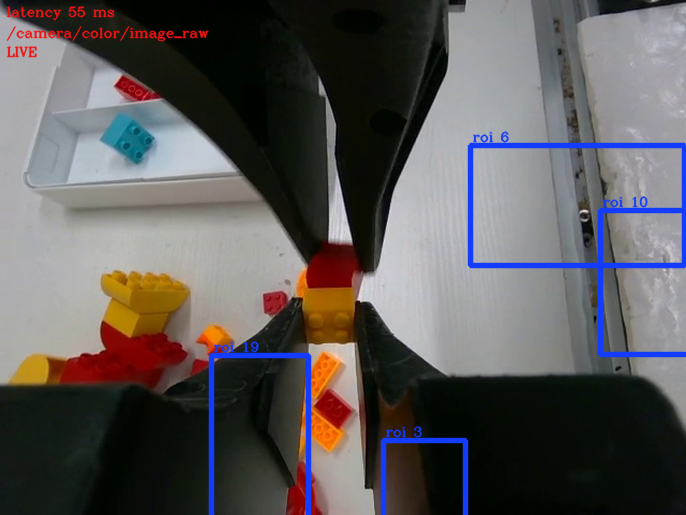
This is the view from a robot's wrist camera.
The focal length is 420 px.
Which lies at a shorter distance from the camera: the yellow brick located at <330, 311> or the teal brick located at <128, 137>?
The yellow brick
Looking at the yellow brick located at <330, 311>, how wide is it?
Approximately 1.5cm
